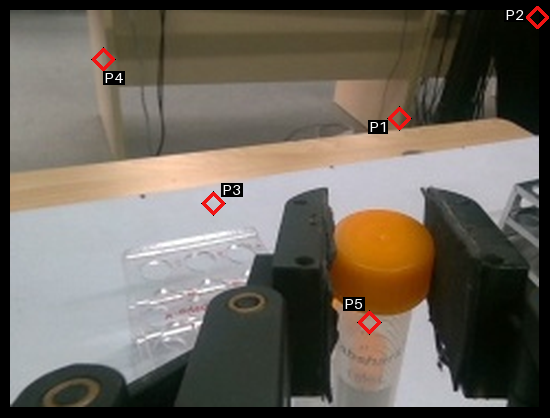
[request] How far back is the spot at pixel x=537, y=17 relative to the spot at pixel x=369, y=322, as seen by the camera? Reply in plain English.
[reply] I'd say 4.1 feet.
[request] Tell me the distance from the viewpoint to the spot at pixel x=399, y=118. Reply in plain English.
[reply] 6.4 feet.
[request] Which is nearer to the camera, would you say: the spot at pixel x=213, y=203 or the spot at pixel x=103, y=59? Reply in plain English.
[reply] The spot at pixel x=213, y=203, it seems.
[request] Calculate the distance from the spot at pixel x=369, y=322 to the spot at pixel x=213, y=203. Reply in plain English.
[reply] About 1.2 feet.
